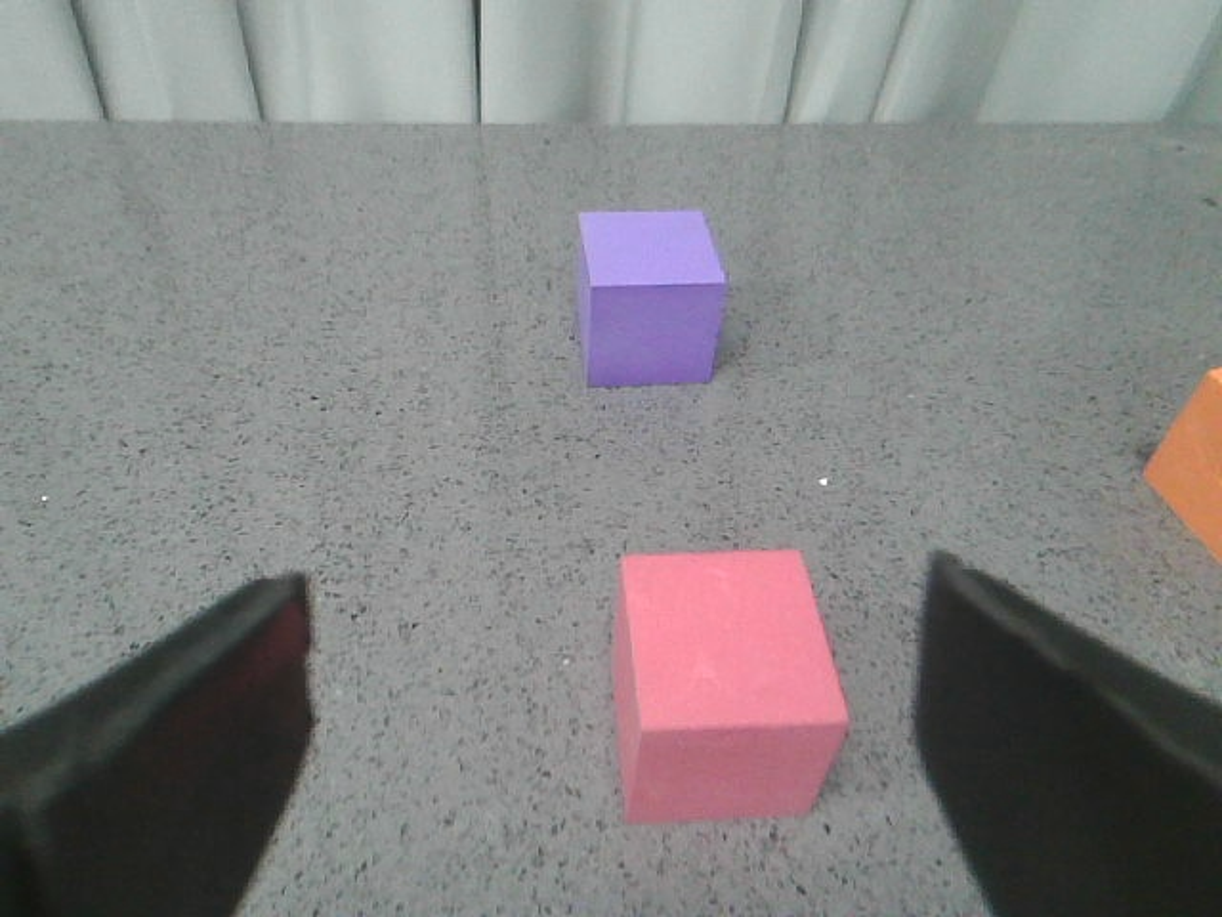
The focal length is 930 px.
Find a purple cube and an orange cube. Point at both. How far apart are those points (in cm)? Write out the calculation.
Purple cube: pixel (652, 277), depth ≈ 41.2 cm
Orange cube: pixel (1186, 467), depth ≈ 39.5 cm
Gap across the image ≈ 23.8 cm
Depth gap = 41.2 - 39.5 = 1.7 cm
Distance = sqrt(gap across the image^2 + depth gap^2) = sqrt(23.8^2 + 1.7^2) = 23.9 cm
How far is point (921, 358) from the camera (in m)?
0.476
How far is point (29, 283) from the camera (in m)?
0.485
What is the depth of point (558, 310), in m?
0.490
